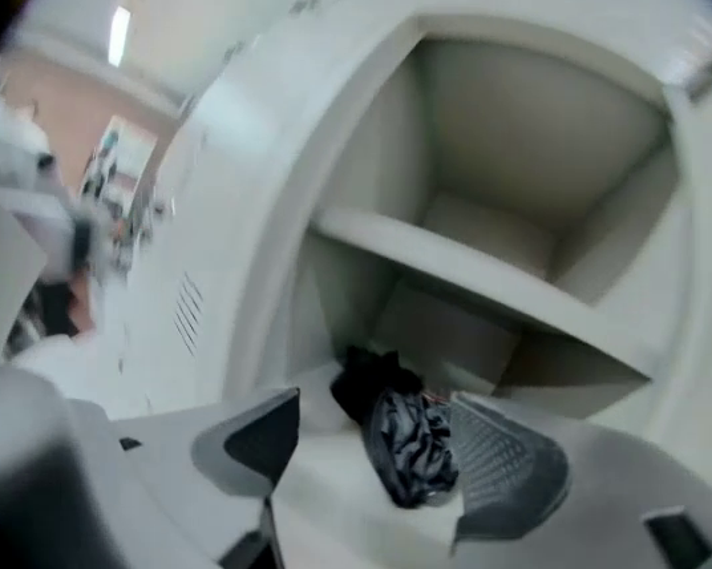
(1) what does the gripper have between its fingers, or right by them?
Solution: a crumpled black fabric-like item
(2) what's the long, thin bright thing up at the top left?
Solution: a ceiling light
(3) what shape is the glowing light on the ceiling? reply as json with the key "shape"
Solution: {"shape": "rectangle"}
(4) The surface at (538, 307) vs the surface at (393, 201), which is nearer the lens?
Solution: the surface at (538, 307)
